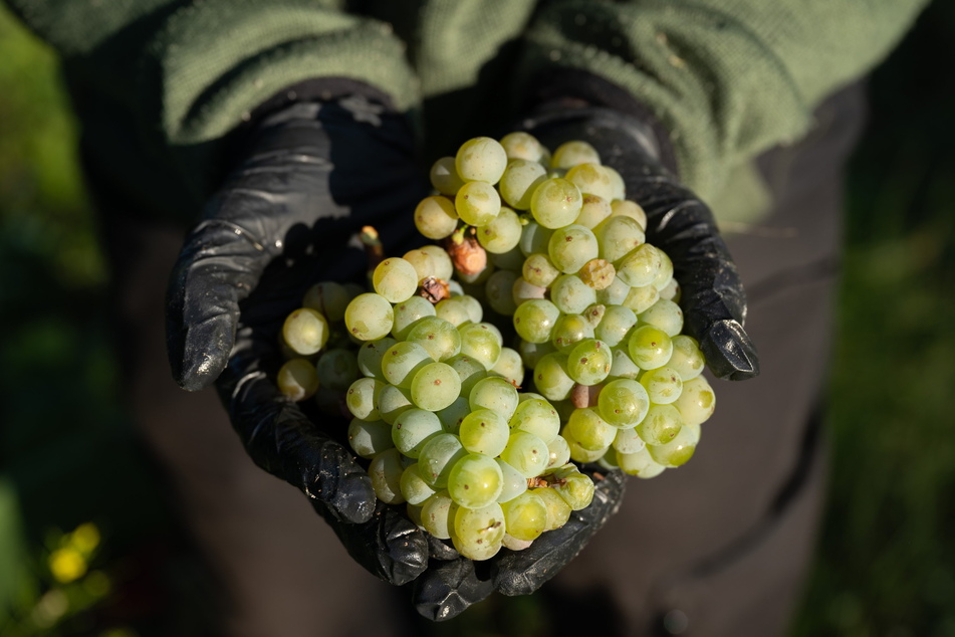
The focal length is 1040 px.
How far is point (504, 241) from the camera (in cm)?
34.1
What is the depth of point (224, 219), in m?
0.359
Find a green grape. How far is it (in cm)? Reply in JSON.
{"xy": [479, 531], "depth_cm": 30.0}
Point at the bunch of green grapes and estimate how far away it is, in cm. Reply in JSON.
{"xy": [577, 295], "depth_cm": 33.0}
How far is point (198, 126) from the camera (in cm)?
40.1
